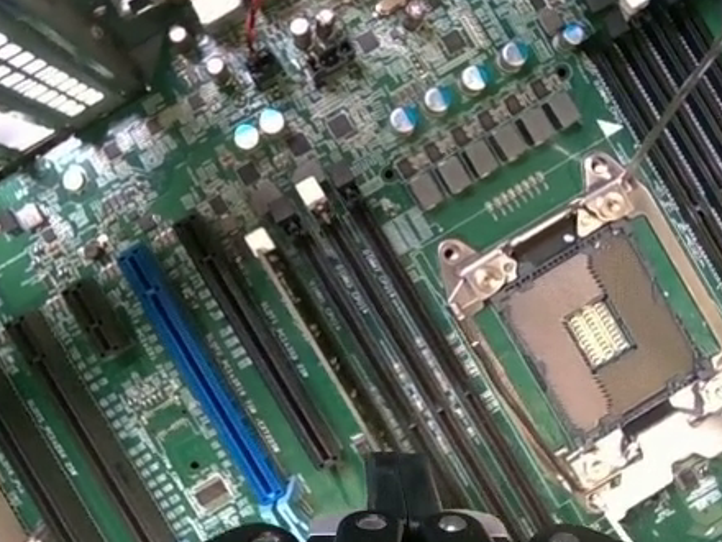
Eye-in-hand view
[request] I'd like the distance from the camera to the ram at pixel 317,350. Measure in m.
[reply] It's 0.21 m away.
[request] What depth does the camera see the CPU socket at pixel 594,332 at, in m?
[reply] It's about 0.21 m away.
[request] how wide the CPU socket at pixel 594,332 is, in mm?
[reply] Somewhere near 77 mm.
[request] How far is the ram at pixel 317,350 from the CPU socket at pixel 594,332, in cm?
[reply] roughly 9 cm
